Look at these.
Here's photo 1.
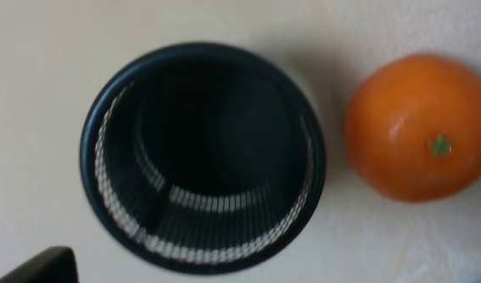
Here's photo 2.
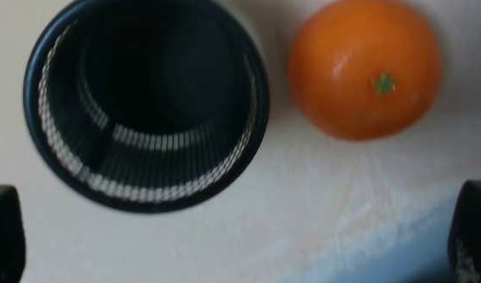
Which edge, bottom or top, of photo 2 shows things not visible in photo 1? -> bottom
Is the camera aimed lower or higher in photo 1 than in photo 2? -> higher
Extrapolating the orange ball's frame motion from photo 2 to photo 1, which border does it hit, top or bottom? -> bottom
